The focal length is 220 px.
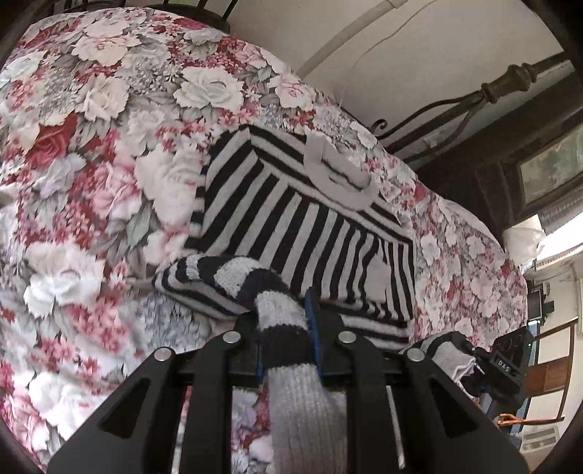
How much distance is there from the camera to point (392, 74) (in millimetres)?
537

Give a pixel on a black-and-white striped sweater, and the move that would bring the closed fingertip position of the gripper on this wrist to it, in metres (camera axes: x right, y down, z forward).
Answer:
[312,222], offset (0.033, -0.058, 0.161)

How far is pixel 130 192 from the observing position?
0.605 ft

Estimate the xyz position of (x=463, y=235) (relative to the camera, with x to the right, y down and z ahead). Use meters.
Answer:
(0.602, -0.015, 0.595)

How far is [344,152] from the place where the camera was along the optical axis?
0.36 metres

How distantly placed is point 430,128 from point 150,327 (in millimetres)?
789

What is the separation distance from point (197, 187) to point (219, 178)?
0.03 m

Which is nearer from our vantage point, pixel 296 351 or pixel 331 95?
pixel 296 351

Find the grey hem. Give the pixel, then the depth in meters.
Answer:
(302, 409), 0.057 meters

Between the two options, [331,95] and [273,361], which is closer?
[273,361]

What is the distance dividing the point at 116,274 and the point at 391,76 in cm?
86.3

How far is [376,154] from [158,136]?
388 millimetres

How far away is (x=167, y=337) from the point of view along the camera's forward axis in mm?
178

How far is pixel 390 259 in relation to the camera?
37.8 centimetres

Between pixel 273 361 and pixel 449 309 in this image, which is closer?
pixel 273 361

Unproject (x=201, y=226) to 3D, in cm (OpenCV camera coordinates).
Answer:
(-8.7, -1.3, 21.5)

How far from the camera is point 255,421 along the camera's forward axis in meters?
0.18

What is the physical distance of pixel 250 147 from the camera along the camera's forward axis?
25.9 centimetres

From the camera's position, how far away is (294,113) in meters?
0.32

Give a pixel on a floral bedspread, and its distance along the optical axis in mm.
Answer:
[109,145], 168 mm
